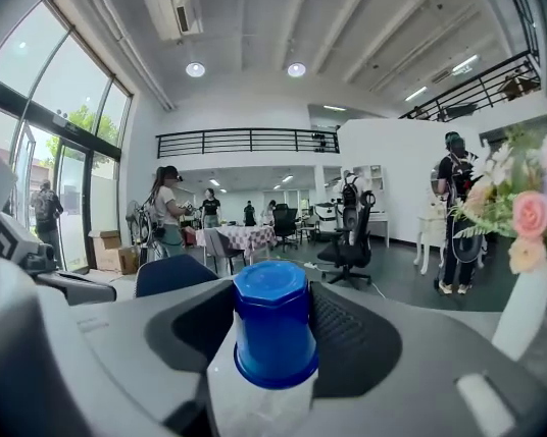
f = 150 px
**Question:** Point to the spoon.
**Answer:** Not in the image.

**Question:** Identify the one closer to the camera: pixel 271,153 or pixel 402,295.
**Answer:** Pixel 402,295.

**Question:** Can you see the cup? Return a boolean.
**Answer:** True

